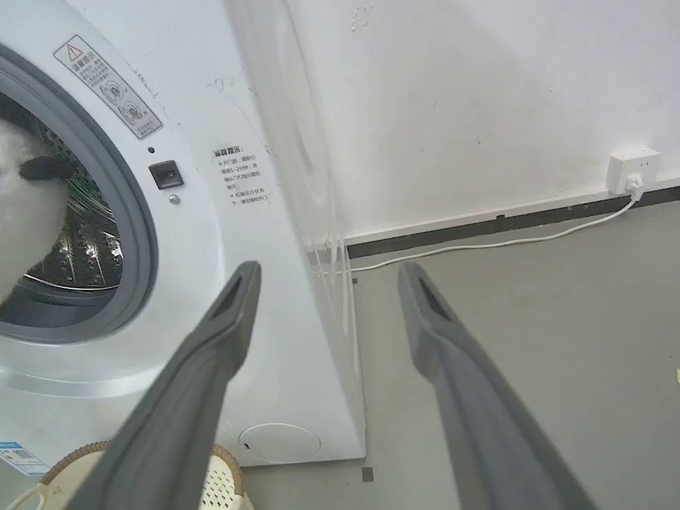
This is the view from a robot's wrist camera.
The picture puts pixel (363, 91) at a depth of 73.5cm.
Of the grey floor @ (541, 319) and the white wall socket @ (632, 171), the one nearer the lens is the grey floor.
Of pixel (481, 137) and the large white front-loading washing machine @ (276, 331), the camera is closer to the large white front-loading washing machine @ (276, 331).
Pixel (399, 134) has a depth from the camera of 78.1cm.
